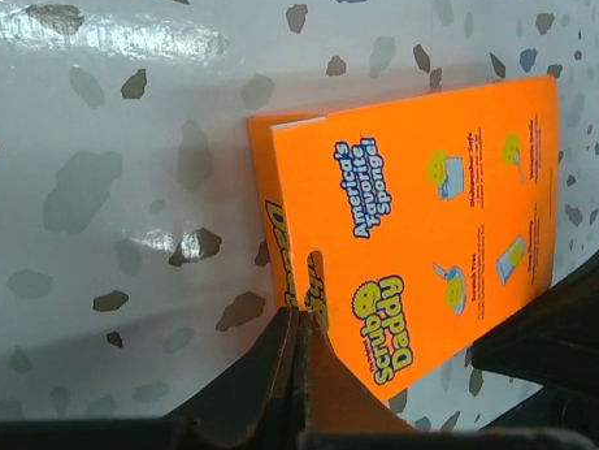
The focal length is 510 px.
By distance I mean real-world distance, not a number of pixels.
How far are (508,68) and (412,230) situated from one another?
0.149m

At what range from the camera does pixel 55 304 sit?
14.6cm

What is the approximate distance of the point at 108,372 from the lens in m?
0.157

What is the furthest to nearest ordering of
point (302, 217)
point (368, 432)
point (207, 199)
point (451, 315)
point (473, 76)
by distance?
point (473, 76) > point (451, 315) > point (207, 199) > point (302, 217) > point (368, 432)

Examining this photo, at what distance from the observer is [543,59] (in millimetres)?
286

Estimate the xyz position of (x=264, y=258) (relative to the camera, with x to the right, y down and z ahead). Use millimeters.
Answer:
(-13, 12, 187)

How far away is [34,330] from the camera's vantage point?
5.63 inches

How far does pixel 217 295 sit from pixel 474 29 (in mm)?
178

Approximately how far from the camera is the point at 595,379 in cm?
21.9

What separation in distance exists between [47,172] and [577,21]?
311mm

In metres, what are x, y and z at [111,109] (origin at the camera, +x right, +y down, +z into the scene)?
(-0.053, -0.033, 0.147)

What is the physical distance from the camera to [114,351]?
0.158 metres

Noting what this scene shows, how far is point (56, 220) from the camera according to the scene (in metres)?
0.143

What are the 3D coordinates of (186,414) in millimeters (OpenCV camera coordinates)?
(-17, 29, 78)

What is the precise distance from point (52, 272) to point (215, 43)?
8.5 centimetres

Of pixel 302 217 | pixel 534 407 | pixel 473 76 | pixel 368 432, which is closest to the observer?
pixel 368 432

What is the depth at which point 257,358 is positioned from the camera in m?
0.105

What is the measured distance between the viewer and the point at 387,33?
0.685ft

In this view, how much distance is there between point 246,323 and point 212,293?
0.019m

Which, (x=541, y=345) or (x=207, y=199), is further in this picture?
(x=541, y=345)

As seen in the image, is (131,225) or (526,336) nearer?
(131,225)

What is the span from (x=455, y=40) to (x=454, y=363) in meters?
0.168

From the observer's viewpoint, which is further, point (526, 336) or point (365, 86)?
point (526, 336)
